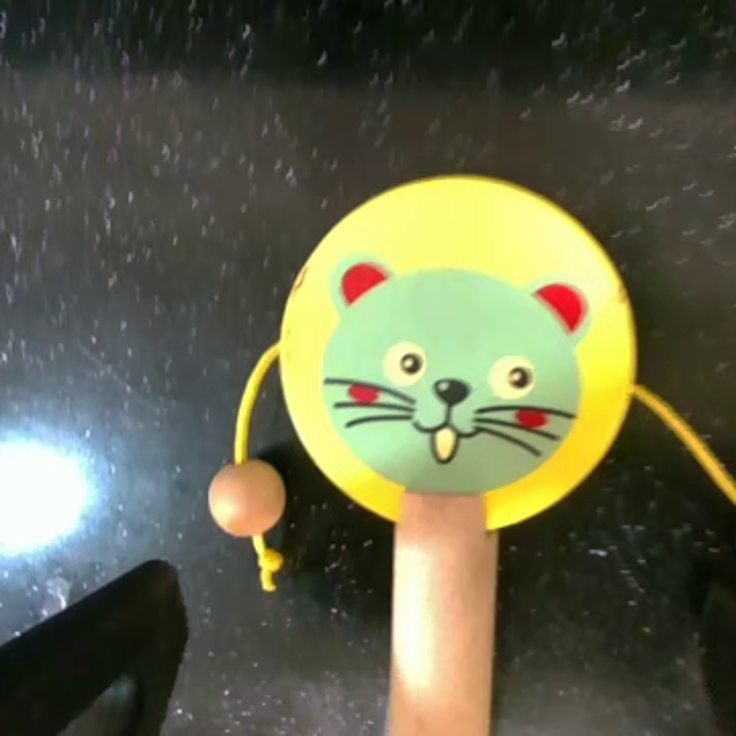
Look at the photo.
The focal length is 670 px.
(1) Measure how far the rattle drum near [458, 389] is from the gripper's fingertips.
Solution: The fingertips are 3.0 cm from the rattle drum near [458, 389].
